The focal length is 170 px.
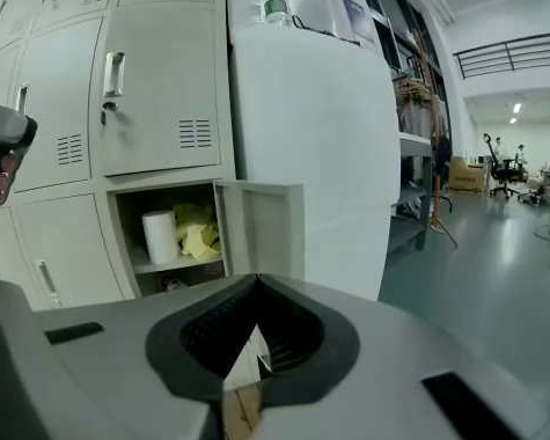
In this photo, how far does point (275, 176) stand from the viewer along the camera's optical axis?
0.360m

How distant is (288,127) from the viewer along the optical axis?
1.114 feet

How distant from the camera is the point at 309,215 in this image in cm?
41.6

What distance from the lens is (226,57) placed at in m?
0.293

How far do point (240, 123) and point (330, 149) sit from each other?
22.1cm

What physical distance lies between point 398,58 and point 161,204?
291.7 cm

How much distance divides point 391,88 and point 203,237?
2.394 ft

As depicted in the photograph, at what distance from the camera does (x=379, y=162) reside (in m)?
0.461

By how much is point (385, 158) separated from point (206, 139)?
50.3cm

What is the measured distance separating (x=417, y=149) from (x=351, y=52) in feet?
2.523

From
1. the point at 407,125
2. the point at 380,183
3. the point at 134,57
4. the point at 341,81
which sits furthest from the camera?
the point at 407,125

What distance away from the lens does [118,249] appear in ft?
1.016

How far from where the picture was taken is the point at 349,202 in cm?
45.3

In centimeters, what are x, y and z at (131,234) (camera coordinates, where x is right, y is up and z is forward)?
(-43.3, -5.8, 44.0)

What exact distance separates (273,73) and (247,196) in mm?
277

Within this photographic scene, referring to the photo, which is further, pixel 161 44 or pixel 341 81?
pixel 341 81

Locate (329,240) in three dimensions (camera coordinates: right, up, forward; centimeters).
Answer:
(14.4, -5.5, 45.8)

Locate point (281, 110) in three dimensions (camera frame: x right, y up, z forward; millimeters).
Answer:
(17, 229, 323)

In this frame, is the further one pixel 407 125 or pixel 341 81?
pixel 407 125

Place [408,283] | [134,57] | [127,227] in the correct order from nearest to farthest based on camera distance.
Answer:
[134,57]
[127,227]
[408,283]

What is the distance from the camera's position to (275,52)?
0.911 ft

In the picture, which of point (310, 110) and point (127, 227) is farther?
point (127, 227)

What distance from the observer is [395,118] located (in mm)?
444
